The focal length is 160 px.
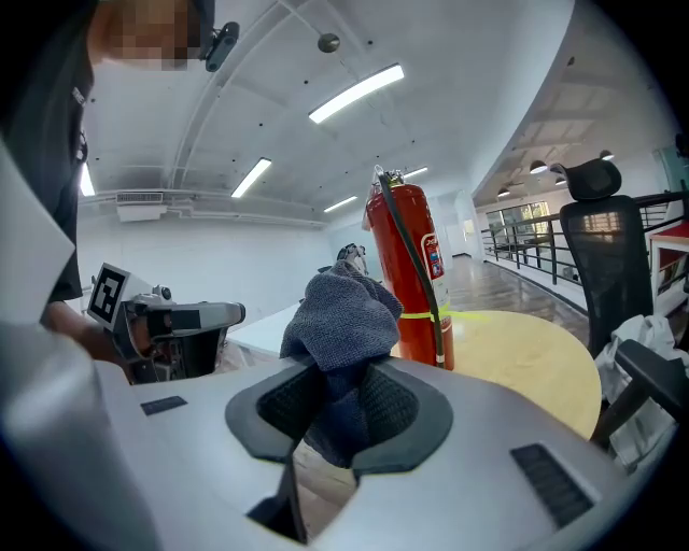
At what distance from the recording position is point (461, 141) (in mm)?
2898

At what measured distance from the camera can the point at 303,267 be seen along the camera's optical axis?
561.7 cm

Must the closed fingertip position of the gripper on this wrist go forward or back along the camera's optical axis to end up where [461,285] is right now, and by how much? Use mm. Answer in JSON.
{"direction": "forward", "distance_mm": 2767}

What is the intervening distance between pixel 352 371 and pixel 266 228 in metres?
5.311

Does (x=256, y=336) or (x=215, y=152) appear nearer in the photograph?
(x=256, y=336)

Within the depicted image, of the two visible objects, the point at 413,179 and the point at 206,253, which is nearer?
the point at 206,253

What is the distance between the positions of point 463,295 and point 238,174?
17.585 feet

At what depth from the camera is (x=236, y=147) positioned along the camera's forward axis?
7.720ft

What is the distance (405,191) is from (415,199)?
2.5cm

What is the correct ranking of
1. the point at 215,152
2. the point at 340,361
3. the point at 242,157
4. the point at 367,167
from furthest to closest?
1. the point at 367,167
2. the point at 242,157
3. the point at 215,152
4. the point at 340,361

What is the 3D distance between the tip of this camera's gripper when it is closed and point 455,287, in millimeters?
3601

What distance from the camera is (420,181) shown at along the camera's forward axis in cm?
450.5

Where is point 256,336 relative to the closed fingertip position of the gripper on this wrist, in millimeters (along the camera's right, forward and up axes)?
(-418, 624, -261)

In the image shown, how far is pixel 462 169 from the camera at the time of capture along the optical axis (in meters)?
3.630

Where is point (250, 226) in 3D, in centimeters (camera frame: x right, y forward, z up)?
(-261.3, 420.1, 134.3)

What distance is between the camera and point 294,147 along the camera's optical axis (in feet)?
9.830

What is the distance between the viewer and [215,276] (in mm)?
3311

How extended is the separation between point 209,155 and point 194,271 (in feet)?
8.088

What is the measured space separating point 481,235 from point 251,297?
22.501 ft

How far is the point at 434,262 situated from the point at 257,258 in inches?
188.13

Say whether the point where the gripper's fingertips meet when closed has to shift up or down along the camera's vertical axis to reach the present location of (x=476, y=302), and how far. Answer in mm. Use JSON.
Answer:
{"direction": "down", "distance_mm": 377}

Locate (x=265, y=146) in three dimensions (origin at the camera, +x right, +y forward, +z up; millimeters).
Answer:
(-1567, 2658, 2600)

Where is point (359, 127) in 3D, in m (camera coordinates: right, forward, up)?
(0.373, 2.822, 3.171)

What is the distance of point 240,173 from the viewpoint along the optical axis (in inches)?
123.56

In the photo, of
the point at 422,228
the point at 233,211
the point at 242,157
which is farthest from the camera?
the point at 233,211

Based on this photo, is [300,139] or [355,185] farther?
[355,185]

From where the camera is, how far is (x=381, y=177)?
0.855 feet
